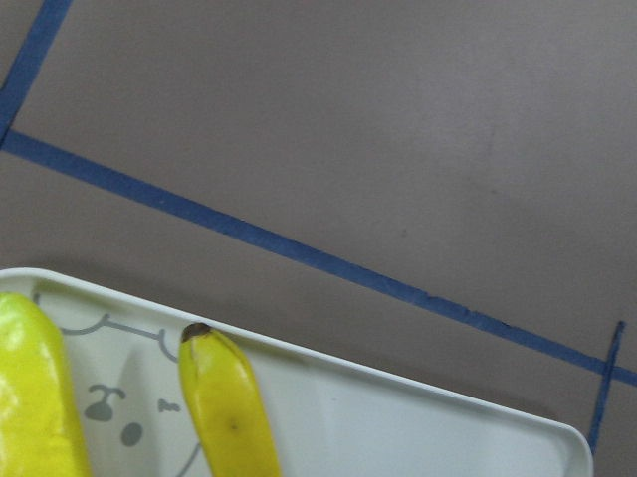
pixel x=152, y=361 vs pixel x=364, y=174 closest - Pixel x=152, y=361
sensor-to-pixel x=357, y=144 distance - 26.0 centimeters
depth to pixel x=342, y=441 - 24.9 centimeters
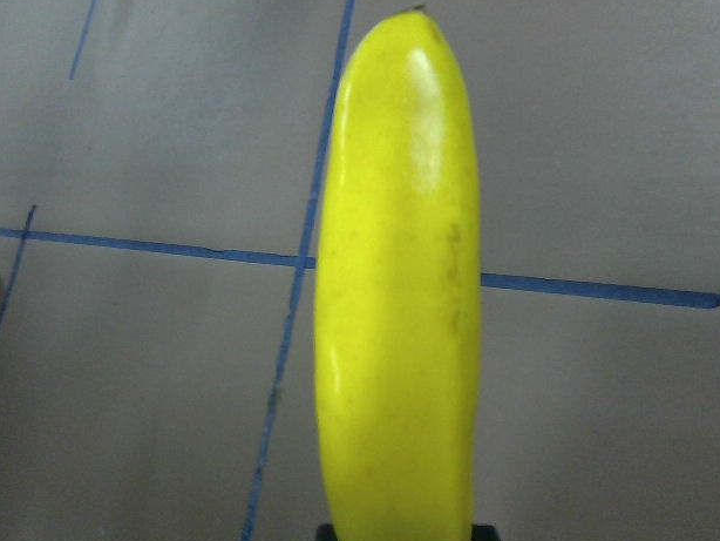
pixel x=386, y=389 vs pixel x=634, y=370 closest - Pixel x=386, y=389
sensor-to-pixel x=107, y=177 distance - 65.8 centimeters
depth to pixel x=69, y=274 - 64.4 centimeters
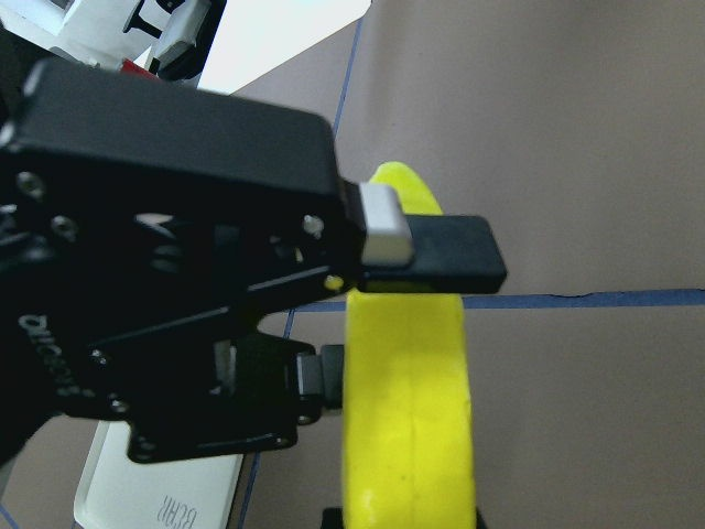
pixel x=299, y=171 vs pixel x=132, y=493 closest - Pixel x=299, y=171
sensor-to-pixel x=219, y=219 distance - 10.7 centimeters
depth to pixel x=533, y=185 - 39.1 centimeters
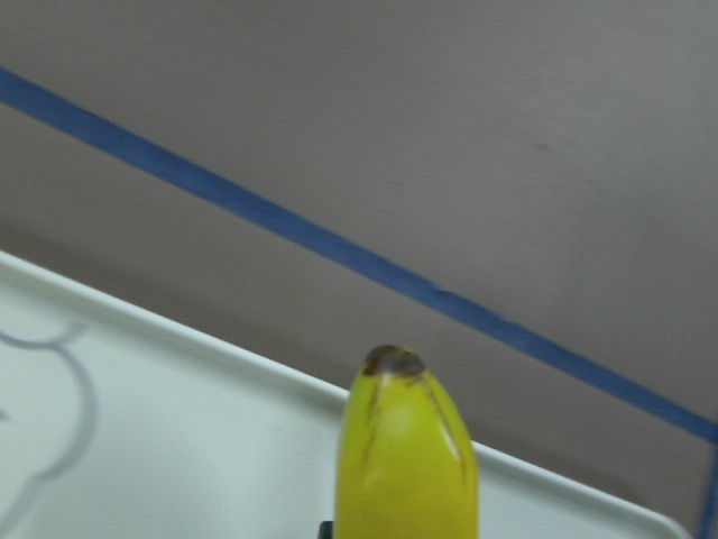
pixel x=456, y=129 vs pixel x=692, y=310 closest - Pixel x=456, y=129
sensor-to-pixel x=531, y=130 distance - 22.4 centimeters
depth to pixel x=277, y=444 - 17.8 centimeters
